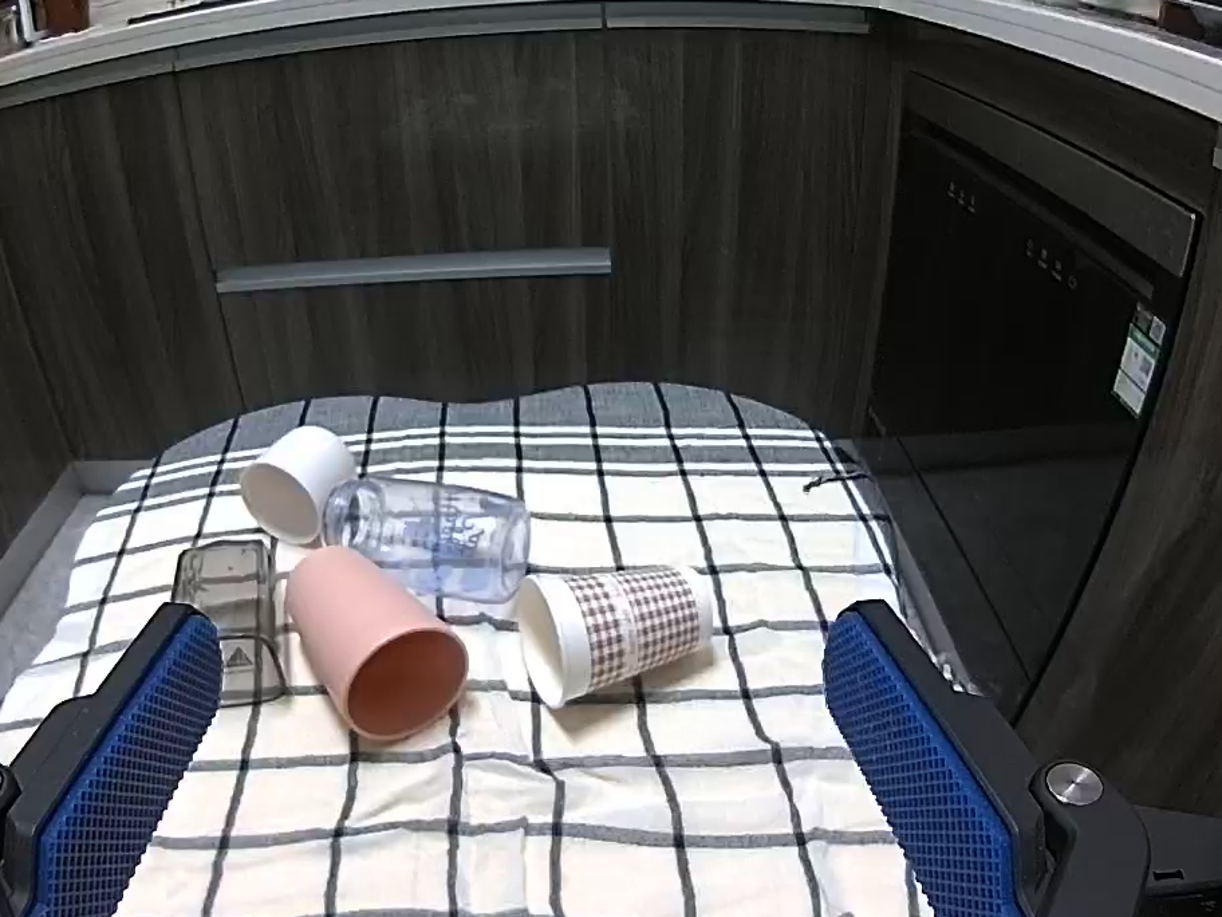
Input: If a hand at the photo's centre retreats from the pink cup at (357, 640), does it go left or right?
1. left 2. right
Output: 2. right
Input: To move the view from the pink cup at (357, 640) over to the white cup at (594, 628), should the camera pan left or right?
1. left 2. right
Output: 2. right
